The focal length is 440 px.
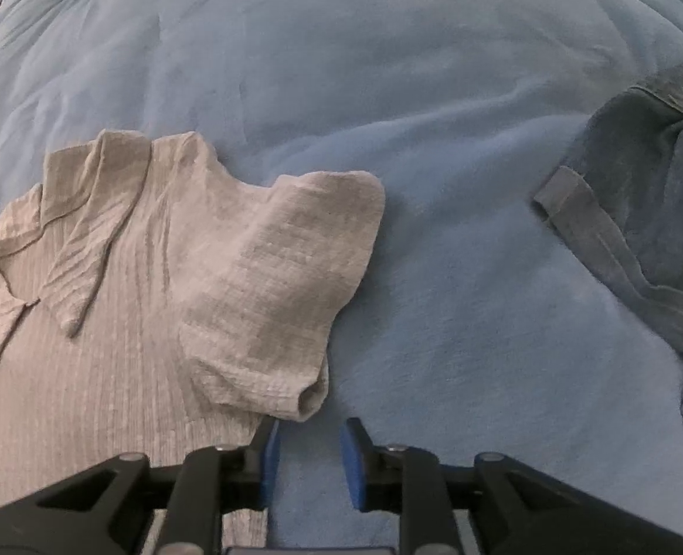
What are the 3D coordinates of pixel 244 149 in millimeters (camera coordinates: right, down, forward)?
(-72, -98, 318)

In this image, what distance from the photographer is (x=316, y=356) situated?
0.237 m

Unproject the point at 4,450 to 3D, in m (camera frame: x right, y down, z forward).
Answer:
(-0.306, 0.148, 0.287)

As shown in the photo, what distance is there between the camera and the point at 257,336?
0.762 ft

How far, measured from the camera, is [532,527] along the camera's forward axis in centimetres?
6.5

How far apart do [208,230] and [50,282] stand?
0.584 ft

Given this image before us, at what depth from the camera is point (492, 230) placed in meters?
0.259

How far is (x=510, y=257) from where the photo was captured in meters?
0.249

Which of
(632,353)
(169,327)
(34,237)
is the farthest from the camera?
(34,237)

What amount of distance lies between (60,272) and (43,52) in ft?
1.650

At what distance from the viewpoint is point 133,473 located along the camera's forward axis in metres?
0.086

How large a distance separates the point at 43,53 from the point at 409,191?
0.681 meters

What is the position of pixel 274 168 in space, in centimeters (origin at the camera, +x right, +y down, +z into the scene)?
(-4.7, -7.9, 30.7)

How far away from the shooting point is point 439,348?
24.5 centimetres

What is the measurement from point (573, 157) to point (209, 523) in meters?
0.278

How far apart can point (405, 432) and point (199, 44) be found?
1.358ft

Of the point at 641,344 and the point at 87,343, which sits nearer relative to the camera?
the point at 641,344

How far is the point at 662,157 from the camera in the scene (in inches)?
9.16

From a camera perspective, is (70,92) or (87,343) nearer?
(87,343)

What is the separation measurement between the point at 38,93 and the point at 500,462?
0.689m

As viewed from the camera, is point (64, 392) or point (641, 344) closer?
point (641, 344)

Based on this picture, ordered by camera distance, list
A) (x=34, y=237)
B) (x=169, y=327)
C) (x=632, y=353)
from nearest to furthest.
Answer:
(x=632, y=353) < (x=169, y=327) < (x=34, y=237)

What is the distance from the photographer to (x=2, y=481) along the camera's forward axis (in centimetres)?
27.6
